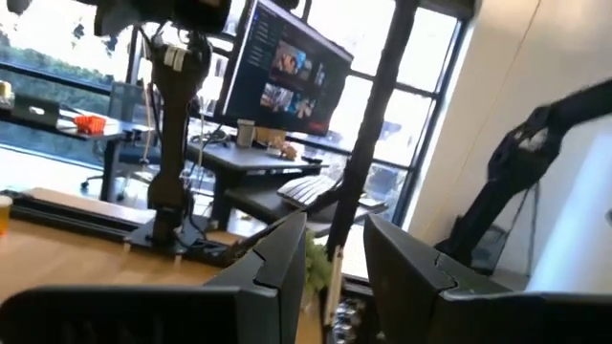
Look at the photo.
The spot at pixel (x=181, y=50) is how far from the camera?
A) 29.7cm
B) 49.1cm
B)

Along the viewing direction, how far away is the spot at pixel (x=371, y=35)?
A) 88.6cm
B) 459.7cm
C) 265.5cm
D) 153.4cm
C)

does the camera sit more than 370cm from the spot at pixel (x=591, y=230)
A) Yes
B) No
B)

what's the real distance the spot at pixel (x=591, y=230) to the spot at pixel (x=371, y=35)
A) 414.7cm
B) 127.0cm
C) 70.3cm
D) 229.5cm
D)

